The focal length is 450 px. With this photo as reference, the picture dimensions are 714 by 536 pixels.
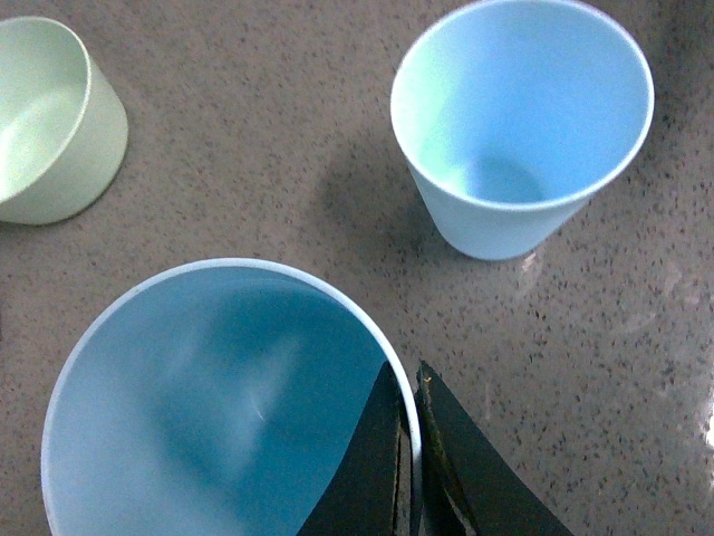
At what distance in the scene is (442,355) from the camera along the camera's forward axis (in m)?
0.202

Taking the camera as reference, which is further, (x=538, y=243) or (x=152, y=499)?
(x=538, y=243)

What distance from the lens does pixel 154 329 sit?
10.8cm

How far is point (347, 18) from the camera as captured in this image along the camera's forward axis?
0.263m

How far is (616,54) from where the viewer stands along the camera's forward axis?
0.461 ft

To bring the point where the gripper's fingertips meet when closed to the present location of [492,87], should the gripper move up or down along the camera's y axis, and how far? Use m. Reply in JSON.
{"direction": "up", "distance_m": 0.096}

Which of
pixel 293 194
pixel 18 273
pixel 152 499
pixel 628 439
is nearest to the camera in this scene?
pixel 152 499

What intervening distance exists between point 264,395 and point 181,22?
0.852ft

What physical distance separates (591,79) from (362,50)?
142mm

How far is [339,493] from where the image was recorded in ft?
0.206

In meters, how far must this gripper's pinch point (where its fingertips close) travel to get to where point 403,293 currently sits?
0.112

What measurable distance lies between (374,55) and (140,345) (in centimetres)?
21.3

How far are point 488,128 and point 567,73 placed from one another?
49 millimetres

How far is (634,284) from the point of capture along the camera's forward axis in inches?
7.70

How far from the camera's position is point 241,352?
148 mm

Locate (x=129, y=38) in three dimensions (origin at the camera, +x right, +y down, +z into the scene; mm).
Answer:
(-151, -158, 295)

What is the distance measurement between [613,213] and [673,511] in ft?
0.410

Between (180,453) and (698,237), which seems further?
(698,237)

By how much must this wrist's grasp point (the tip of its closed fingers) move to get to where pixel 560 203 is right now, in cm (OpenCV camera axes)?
(5.1, -4.0, 3.2)

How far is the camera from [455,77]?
17.3 centimetres

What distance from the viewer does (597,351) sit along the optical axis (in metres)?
0.191

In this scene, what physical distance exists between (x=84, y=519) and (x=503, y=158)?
21.2 cm

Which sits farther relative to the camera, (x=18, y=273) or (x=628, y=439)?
(x=18, y=273)

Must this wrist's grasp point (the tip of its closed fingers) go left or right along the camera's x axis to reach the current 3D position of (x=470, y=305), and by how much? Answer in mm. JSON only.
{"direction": "right", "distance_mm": 42}

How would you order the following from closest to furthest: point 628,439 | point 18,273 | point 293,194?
point 628,439
point 293,194
point 18,273

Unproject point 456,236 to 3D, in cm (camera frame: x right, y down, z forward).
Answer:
(4.3, -1.6, 19.1)

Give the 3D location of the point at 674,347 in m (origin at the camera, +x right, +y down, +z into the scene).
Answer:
(0.134, 0.031, 0.186)
